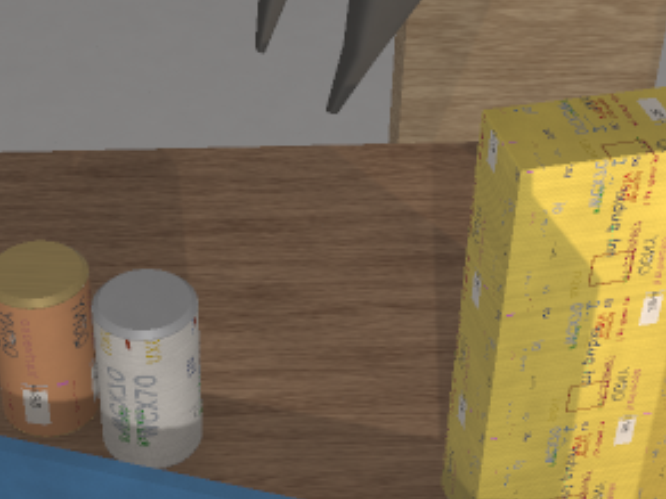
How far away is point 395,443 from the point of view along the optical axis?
3.236 ft

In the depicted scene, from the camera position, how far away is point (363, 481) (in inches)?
37.74

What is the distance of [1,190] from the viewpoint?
1190 mm

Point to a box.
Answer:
(626, 283)

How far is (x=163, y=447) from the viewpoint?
3.096 ft

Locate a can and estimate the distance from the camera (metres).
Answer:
(44,338), 0.918 metres

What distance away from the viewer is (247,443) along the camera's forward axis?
981mm

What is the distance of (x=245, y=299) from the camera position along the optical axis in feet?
3.59

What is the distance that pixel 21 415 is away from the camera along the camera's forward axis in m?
0.96
